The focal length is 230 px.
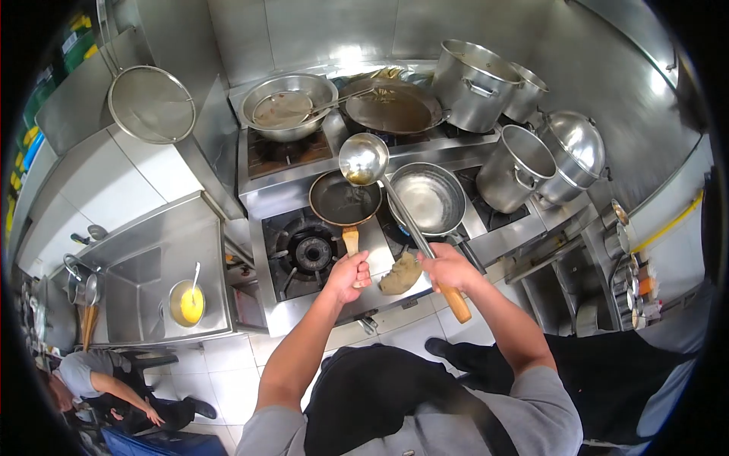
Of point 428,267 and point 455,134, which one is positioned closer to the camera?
point 428,267

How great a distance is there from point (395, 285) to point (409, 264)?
8.4 cm

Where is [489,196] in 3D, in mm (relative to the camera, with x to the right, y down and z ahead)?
(519, -123, 862)

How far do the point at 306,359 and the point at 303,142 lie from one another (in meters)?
0.772

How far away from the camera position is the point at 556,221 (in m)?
0.895

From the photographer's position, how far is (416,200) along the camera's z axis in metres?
0.844

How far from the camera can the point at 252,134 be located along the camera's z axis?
34.00 inches

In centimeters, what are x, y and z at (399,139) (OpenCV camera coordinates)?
(15.0, -36.7, 92.9)

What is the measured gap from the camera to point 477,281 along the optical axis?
371 mm

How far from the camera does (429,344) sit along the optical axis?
1.308m

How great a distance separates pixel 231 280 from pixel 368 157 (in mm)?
983

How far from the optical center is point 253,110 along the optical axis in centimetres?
74.2

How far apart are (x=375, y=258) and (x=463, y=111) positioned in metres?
0.726

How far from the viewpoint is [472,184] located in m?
0.961

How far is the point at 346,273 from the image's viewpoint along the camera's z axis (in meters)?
0.503

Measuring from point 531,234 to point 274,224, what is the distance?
1175 millimetres

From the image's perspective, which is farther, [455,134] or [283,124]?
[455,134]

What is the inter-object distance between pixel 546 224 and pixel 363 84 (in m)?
1.078

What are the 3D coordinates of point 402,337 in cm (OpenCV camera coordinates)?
(24.4, 69.7, 134.3)

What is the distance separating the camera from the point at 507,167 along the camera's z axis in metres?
0.700
